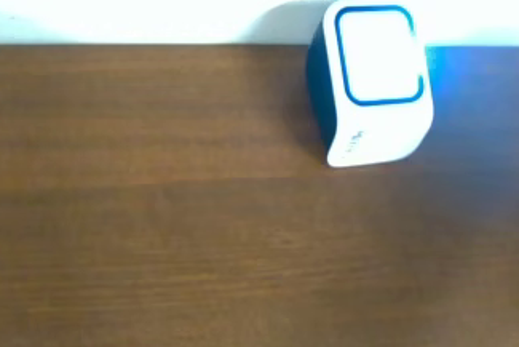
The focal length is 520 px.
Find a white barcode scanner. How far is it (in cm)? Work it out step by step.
Pixel: (368, 80)
Edges: (358, 1), (379, 161)
Apparent size = sqrt((379 - 358)**2 + (161 - 1)**2) = 161 px
Physical size ~ 14.2 cm
Depth = focal length * physical size / apparent size = 520 * 14.2 / 161 = 45.9 cm
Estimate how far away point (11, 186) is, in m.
0.426
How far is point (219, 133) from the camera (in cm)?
47.9
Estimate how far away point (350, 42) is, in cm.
44.5
